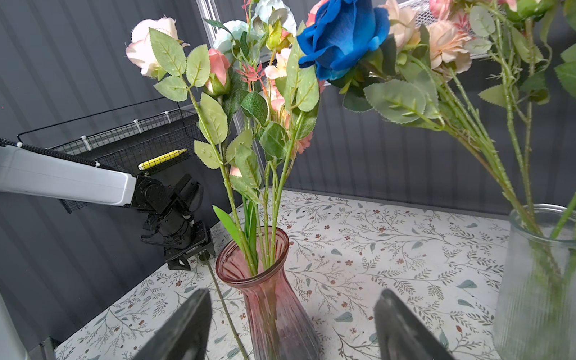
how far away is point (16, 281) from the camera in this shot
I need it in inches. Approx. 22.3 inches
Distance of point (211, 73) from the lens, in inches? Approx. 12.7 inches
Report the depth value at point (474, 259). I need it in inches. Approx. 18.6 inches
closer to camera: point (517, 48) or point (72, 237)? Point (517, 48)
distance from point (517, 48) to point (21, 281), in inches? Approx. 38.7 inches
